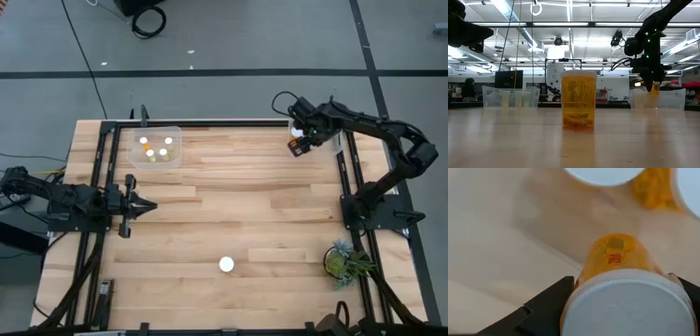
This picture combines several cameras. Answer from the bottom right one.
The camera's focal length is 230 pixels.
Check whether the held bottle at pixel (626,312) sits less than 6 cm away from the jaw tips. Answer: Yes.
